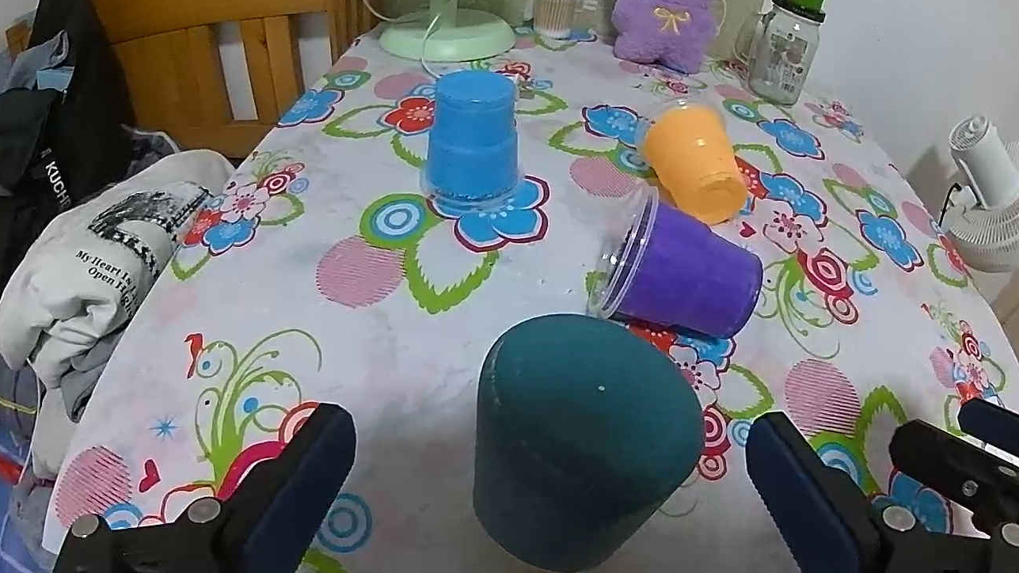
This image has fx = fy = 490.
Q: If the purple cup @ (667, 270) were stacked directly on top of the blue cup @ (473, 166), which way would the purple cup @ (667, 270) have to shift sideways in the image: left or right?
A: left
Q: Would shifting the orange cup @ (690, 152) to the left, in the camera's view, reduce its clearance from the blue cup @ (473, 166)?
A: yes
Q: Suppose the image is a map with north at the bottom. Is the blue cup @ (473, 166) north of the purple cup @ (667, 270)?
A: no
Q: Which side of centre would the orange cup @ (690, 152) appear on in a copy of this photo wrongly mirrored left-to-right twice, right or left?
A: right
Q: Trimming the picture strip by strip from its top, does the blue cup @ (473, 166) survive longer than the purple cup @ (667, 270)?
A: no
